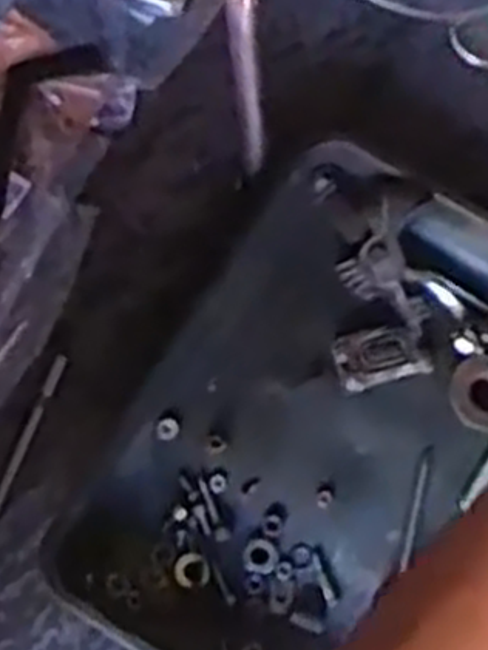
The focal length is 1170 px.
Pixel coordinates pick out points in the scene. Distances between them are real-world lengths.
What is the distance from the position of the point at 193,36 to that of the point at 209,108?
0.059 metres

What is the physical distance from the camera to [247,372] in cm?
77.1

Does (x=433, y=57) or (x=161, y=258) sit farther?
(x=433, y=57)

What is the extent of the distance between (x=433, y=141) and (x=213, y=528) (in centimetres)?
31.8

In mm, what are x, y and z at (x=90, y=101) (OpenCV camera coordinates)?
(-107, -155, 811)

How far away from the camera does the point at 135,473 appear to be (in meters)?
0.731

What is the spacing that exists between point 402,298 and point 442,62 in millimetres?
204

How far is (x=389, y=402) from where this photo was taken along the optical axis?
76.7 cm

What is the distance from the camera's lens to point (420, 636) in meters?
0.304

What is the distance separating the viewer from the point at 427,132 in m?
0.841

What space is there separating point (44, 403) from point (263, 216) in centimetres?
18.8

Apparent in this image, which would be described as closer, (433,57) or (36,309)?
(36,309)

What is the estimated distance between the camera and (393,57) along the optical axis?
84.8cm

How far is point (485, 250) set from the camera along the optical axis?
2.545 ft

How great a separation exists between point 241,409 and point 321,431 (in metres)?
0.054

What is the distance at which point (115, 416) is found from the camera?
2.403 feet

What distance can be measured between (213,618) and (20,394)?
0.617 ft

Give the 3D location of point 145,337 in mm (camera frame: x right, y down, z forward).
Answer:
(-64, 8, 756)

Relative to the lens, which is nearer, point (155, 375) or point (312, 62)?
point (155, 375)

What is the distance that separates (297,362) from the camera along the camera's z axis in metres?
0.774

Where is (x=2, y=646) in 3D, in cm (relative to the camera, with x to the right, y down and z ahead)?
(-14.9, 19.7, 71.2)
